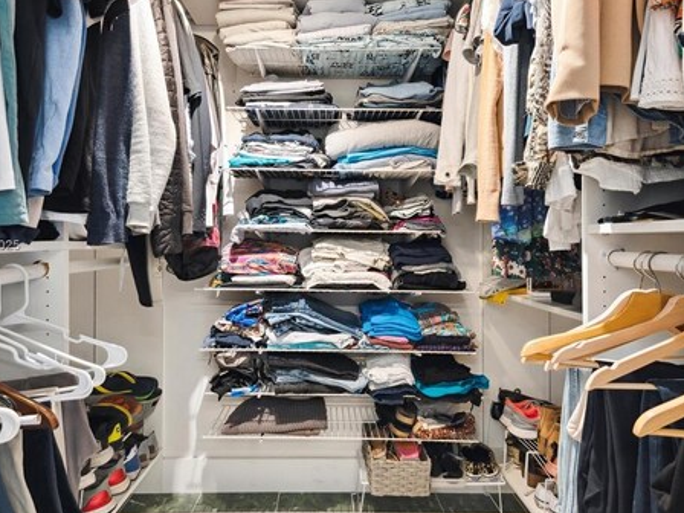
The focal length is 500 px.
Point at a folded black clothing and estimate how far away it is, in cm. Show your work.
Location: (277, 416)
Edges: (225, 422), (325, 412)
Size in the image = sqrt((325 - 225)^2 + (422 - 412)^2) = 100 px
Actual size ≈ 33.8 cm
Distance from the camera = focal length * actual size / size in the image = 500 * 33.8 / 100 = 169.0 cm
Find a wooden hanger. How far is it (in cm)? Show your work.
Location: (602, 324)
Edges: (522, 361), (661, 292)
Size in the image = sqrt((661 - 522)^2 + (361 - 292)^2) = 155 px
Actual size ≈ 29.3 cm
Distance from the camera = focal length * actual size / size in the image = 500 * 29.3 / 155 = 94.5 cm
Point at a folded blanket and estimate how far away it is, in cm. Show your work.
Location: (382, 136)
Edges: (325, 144), (438, 130)
Size in the image = sqrt((438 - 325)^2 + (144 - 130)^2) = 114 px
Actual size ≈ 38.0 cm
Distance from the camera = focal length * actual size / size in the image = 500 * 38.0 / 114 = 166.7 cm
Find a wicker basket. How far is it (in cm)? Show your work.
Location: (399, 475)
Edges: (368, 471), (431, 481)
Size in the image = sqrt((431 - 368)^2 + (481 - 471)^2) = 64 px
Actual size ≈ 20.4 cm
Distance from the camera = focal length * actual size / size in the image = 500 * 20.4 / 64 = 159.4 cm
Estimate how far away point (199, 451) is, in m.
1.870
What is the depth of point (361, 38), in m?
1.623
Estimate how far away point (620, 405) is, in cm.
85.4
